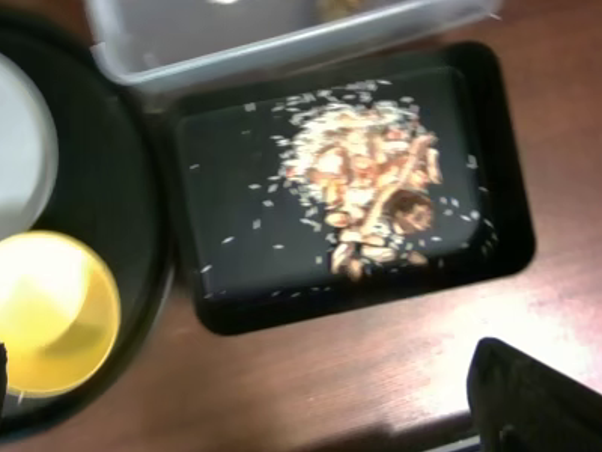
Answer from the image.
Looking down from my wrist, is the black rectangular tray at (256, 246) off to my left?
No.
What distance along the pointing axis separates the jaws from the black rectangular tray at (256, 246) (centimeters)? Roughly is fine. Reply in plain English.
Looking down the gripper's axis, the fingertips are behind the black rectangular tray at (256, 246) by 28 cm.
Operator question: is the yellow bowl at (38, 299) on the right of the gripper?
No.
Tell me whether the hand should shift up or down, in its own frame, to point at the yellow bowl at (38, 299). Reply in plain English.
For pointing at the yellow bowl at (38, 299), the required vertical shift in gripper coordinates is down.
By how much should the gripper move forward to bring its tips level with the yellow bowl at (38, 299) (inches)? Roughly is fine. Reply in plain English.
The yellow bowl at (38, 299) lies ahead of the gripper tips, along the gripper axis, by 10 in.
